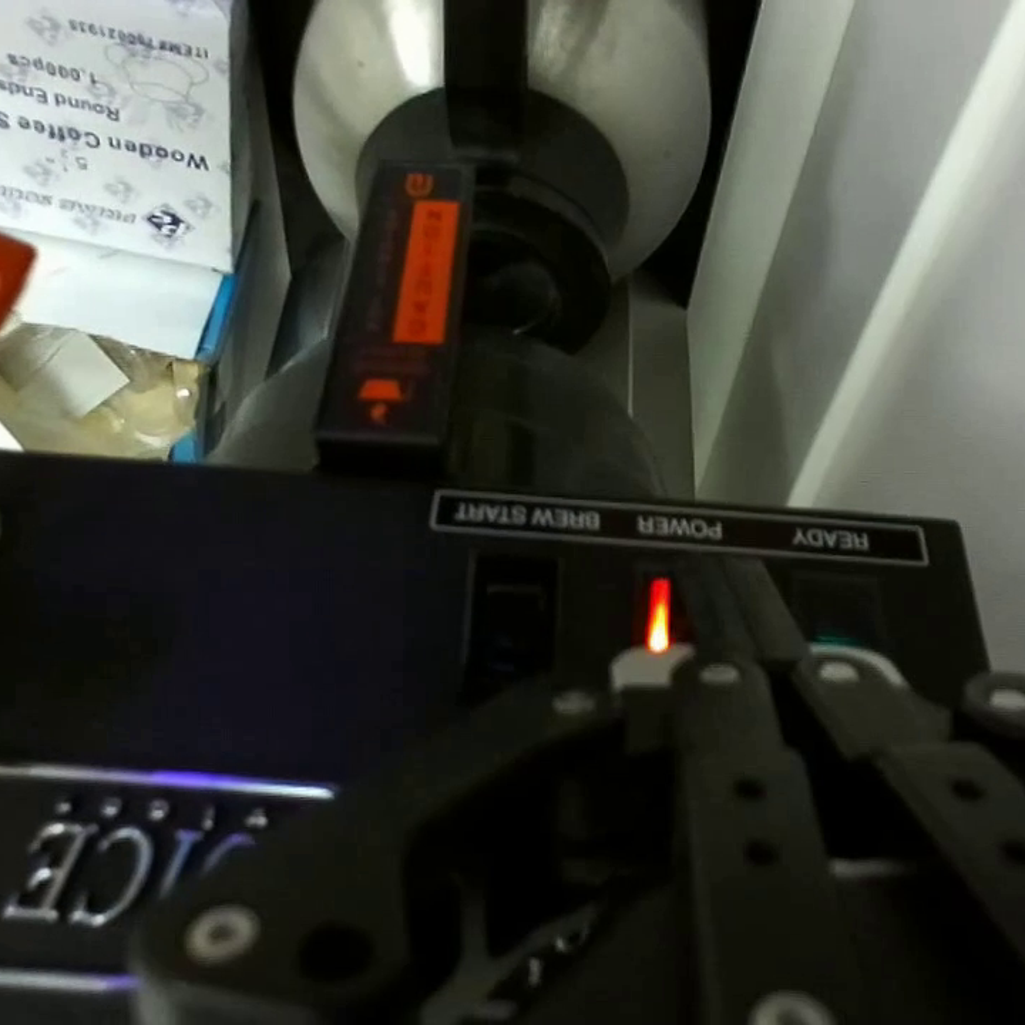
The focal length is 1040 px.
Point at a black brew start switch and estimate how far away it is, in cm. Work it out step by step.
Position in the image: (513, 611)
Edge pixels: (469, 625), (554, 632)
Size in pixels = √((554 - 469)² + (632 - 625)²) = 85 px
Actual size ≈ 1.4 cm
Depth = focal length × actual size / size in pixels = 1040 × 1.4 / 85 = 17.1 cm
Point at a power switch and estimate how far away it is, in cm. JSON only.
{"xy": [661, 615], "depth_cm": 16.8}
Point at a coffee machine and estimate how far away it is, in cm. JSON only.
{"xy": [175, 611], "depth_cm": 17.5}
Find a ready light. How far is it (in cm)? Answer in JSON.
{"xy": [842, 611], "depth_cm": 18.3}
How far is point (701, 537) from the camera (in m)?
0.19
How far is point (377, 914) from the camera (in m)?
0.09
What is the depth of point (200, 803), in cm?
15.8
